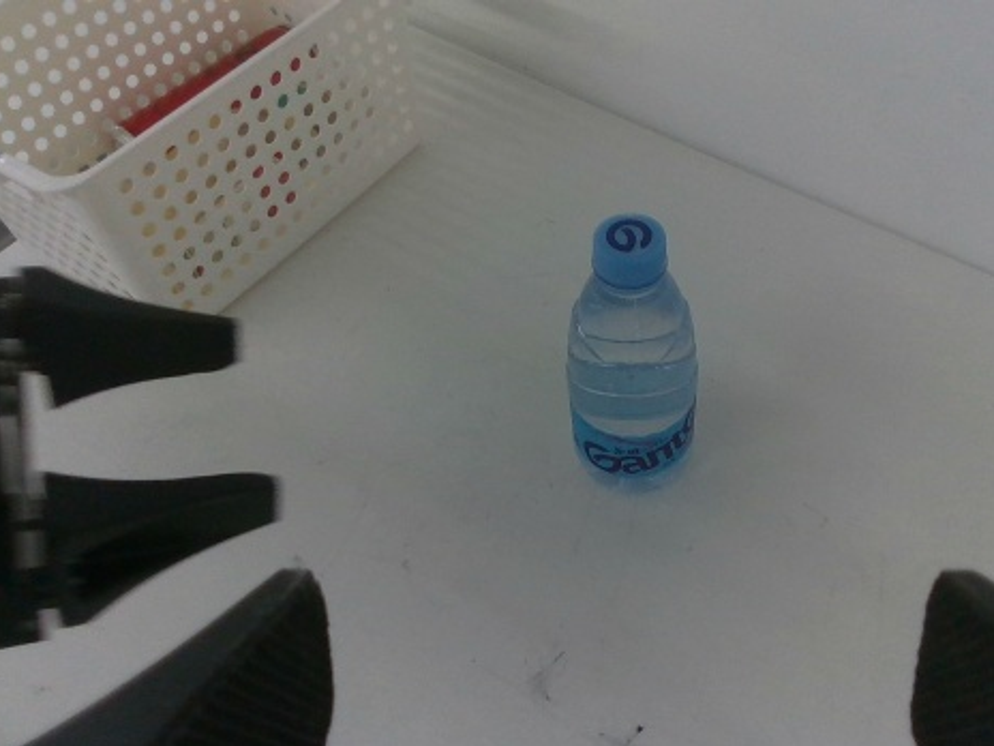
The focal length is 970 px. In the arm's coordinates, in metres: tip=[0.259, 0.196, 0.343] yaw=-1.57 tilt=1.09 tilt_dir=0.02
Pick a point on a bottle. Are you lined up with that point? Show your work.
Bottle: at (633, 382)
Going straight down, the gripper lands: below the picture
Error right in the picture: about 0.014 m
Error up in the picture: about 0.250 m
Picture right, in the arm's axes = (cos(yaw), sin(yaw)) = (cos(-1.57), sin(-1.57)) = (0.001, -1.000)
Picture up, in the arm's axes = (-sin(yaw), cos(yaw)) = (1.000, 0.001)
Move = error right * picture right + error up * picture up = 0.014 * (0.001, -1.000) + 0.250 * (1.000, 0.001) = (0.250, -0.014) m
Goal = tip + move = (0.259, 0.196) + (0.250, -0.014) = (0.509, 0.182) m
Distance to move = sqrt(0.250^2 + (-0.014)^2) = 0.250 m
Lined up (within 0.02 m)? 0.250 >= 0.02, so no
